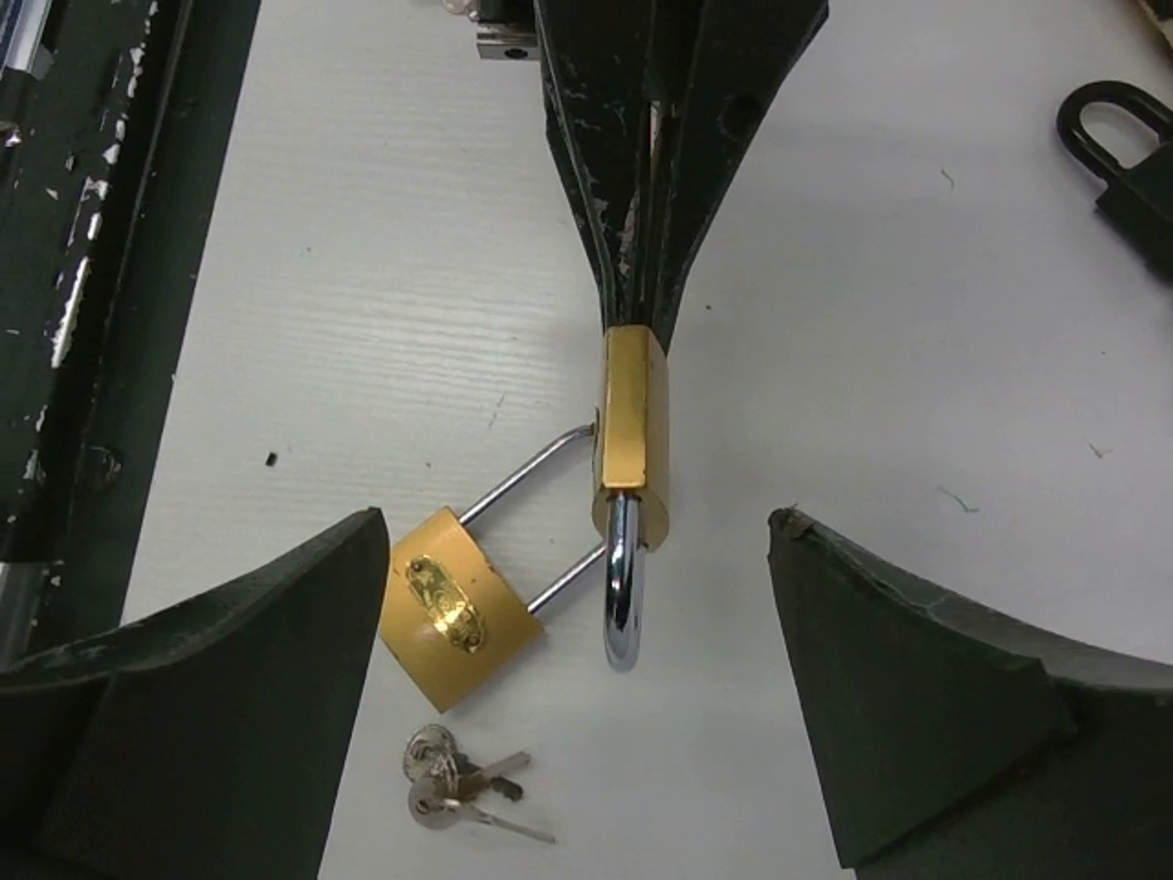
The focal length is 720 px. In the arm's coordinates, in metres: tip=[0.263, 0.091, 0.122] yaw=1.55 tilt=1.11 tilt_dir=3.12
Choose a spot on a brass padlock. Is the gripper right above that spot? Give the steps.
Brass padlock: at (629, 508)
Where the gripper would land: (578, 556)
Error right in the picture ~ 0.011 m
Error up in the picture ~ 0.002 m
Picture right, in the arm's axes = (cos(yaw), sin(yaw)) = (cos(1.55), sin(1.55)) = (0.021, 1.000)
Picture up, in the arm's axes = (-sin(yaw), cos(yaw)) = (-1.000, 0.021)
Move = error right * picture right + error up * picture up = 0.011 * (0.021, 1.000) + 0.002 * (-1.000, 0.021) = (-0.002, 0.011) m
Goal = tip + move = (0.263, 0.091) + (-0.002, 0.011) = (0.261, 0.102) m
Length of the move = sqrt((-0.002)**2 + 0.011**2) = 0.011 m
Lined up (within 0.02 m)? 0.011 < 0.02, so yes
